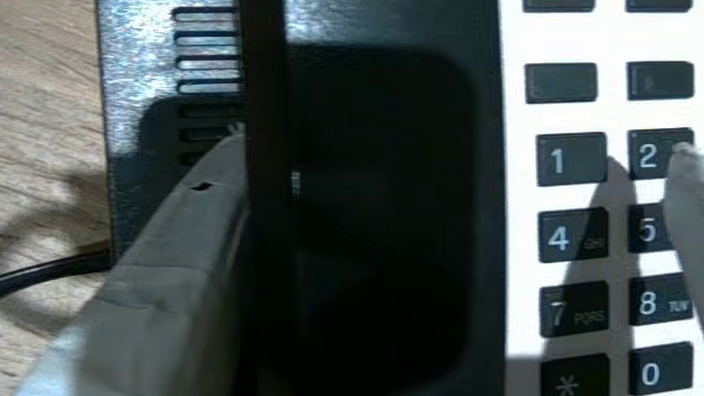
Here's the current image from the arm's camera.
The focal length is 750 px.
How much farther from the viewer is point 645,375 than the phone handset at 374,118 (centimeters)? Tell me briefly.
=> 2.5 cm farther.
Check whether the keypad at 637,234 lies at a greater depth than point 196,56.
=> Yes.
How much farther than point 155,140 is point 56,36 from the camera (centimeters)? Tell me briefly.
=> Roughly 4.1 cm farther from the camera.
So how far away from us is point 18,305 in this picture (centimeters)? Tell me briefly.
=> 17.1 cm.
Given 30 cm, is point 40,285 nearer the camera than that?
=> Yes.
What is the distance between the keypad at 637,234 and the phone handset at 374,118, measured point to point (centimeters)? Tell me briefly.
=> They're about 6.2 cm apart.
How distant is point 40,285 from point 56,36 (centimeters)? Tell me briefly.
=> ~5.6 cm
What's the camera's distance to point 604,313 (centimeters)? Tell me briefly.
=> 15.1 cm.
